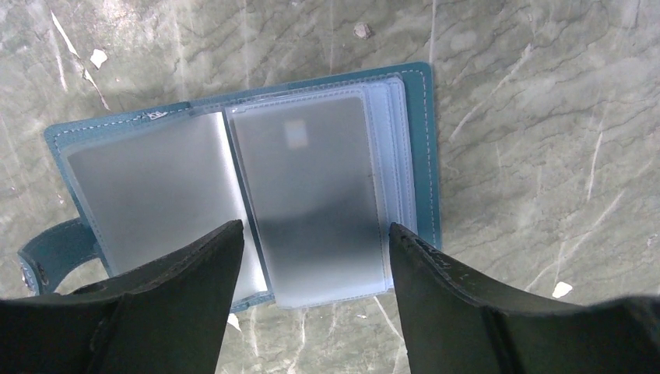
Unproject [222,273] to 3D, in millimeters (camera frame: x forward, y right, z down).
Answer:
(120, -38, 30)

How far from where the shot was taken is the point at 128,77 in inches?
5.67

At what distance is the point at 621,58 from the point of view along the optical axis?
13.1 cm

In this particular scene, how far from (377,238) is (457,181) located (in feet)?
0.146

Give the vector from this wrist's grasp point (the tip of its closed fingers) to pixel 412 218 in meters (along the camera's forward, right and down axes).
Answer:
(0.003, 0.044, -0.004)

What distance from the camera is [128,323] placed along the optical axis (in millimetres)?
64

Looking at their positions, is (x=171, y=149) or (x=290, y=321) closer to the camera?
(x=171, y=149)

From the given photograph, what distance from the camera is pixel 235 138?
139 mm

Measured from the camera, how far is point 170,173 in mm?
140

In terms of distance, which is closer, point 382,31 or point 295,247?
point 382,31

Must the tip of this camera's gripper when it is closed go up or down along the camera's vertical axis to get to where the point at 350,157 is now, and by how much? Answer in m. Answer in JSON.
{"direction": "up", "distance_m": 0.031}

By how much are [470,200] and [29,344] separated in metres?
0.154

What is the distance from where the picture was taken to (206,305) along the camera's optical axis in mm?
104

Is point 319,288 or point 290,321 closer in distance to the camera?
point 319,288

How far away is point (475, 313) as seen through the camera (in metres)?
0.061

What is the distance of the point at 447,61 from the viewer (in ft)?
0.444

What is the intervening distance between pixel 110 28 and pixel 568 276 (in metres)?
0.240

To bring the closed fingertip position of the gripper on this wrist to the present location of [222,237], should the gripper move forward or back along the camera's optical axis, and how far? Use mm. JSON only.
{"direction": "back", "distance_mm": 29}

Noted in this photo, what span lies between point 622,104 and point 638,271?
0.086 metres

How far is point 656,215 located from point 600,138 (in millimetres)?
50

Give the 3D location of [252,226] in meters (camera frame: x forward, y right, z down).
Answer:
(0.153, -0.035, 0.017)

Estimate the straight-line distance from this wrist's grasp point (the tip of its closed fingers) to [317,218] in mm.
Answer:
5

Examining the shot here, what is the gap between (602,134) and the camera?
0.466ft

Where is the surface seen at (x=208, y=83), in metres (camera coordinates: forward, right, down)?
(0.143, -0.051, -0.045)

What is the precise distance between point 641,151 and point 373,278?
0.130 metres
